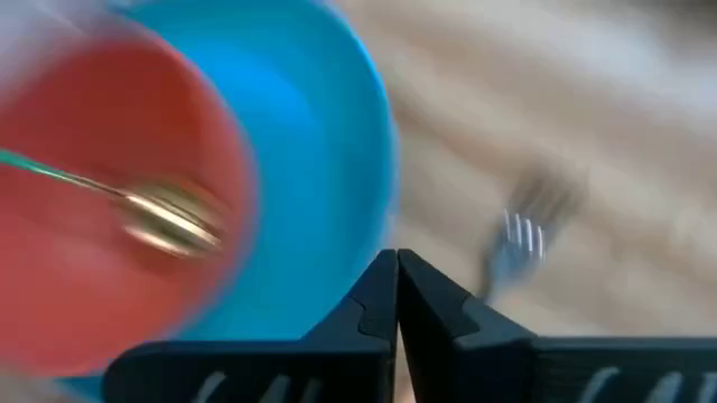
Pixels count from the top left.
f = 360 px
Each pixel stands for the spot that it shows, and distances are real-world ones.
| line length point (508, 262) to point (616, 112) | 0.09m |
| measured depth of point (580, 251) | 0.17m |
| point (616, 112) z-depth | 0.18m |
